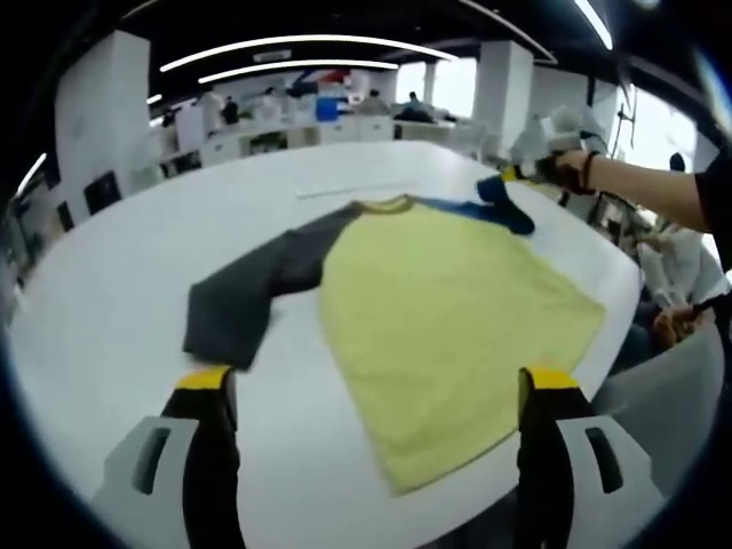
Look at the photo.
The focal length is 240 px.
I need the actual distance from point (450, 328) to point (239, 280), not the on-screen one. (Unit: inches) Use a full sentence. Measured point to point, point (450, 328) and point (239, 280) are 10.3in apart.
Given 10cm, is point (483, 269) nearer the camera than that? no
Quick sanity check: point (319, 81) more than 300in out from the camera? no
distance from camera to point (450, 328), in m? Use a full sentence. The depth of point (450, 328) is 0.240m.
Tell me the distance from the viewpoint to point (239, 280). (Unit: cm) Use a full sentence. Point (239, 280) is at a depth of 28.0cm.
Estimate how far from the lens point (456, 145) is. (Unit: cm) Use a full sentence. The distance from the camera to point (456, 145) is 227.1cm.
